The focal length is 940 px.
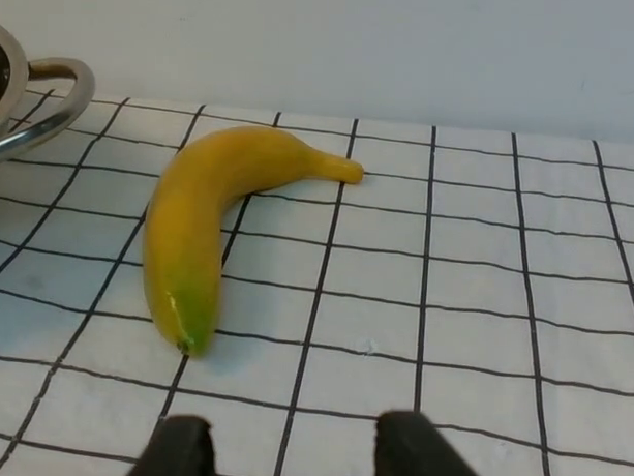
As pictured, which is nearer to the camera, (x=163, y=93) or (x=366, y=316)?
(x=366, y=316)

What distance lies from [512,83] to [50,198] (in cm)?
28.1

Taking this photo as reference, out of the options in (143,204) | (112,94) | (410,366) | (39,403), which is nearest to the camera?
(39,403)

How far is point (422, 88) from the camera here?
22.77 inches

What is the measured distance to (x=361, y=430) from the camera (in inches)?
14.03

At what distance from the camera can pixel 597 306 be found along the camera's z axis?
43.5cm

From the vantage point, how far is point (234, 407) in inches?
14.25

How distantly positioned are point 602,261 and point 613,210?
2.11 inches

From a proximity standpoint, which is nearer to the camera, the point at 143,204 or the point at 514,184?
the point at 143,204

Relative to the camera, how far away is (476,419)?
0.367m

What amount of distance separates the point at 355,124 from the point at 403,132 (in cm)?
3.0

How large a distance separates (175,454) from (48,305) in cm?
32.3

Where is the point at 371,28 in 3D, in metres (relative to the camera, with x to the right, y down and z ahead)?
(0.032, -0.125, 0.561)

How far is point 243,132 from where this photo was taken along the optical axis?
19.36 inches

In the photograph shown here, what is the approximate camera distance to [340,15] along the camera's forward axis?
55.9 cm

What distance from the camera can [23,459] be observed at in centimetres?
33.1

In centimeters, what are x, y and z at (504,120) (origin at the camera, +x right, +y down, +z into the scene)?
(11.5, -7.2, 58.5)

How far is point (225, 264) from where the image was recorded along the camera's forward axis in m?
0.442

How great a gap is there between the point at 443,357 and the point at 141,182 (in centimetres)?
19.7

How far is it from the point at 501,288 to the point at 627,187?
0.135 metres

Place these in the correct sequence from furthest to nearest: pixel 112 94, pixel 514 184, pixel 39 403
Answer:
pixel 112 94 > pixel 514 184 > pixel 39 403

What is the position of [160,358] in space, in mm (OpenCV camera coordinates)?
(-64, 50, 383)

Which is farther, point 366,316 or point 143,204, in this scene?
point 143,204
